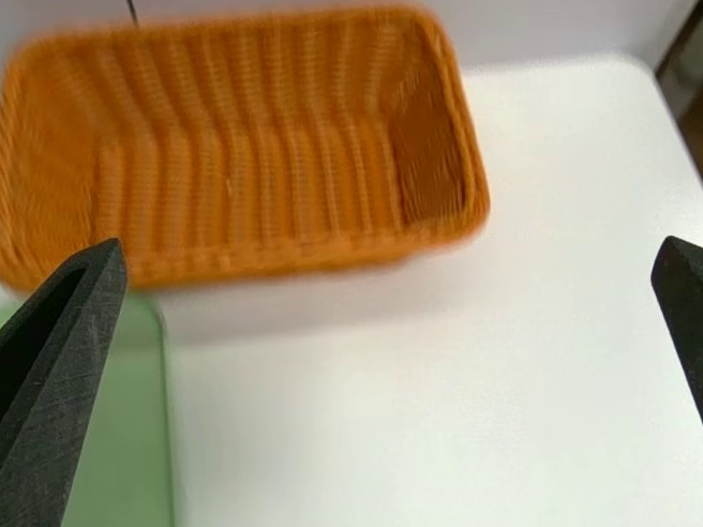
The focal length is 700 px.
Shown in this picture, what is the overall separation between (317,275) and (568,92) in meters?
0.27

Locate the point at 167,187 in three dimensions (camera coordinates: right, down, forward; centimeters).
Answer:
(-13.6, -5.6, 51.3)

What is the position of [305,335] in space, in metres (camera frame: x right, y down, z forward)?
(-0.031, 0.049, 0.471)

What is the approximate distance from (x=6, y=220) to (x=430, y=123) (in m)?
0.28

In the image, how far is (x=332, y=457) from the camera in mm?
431

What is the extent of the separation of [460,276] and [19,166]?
301mm

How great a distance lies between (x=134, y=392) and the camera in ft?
1.46

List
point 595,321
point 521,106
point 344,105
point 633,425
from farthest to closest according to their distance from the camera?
point 521,106, point 344,105, point 595,321, point 633,425

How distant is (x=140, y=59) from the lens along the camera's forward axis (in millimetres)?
486

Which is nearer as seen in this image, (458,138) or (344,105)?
(458,138)

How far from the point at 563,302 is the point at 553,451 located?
4.22 inches

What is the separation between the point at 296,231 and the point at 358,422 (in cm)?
14.3

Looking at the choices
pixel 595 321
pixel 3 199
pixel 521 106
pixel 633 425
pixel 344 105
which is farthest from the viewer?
pixel 521 106

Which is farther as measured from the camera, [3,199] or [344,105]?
[344,105]

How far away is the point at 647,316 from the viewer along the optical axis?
0.49 meters

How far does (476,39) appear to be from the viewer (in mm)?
558

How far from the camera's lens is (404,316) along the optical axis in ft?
1.58

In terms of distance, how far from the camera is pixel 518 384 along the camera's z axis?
46.0 centimetres

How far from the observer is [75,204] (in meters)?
0.48

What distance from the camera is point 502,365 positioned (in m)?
0.47

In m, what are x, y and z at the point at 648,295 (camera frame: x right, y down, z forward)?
(0.210, 0.023, 0.497)

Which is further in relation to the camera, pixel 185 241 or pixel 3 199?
pixel 185 241

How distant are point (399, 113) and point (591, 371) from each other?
233 mm
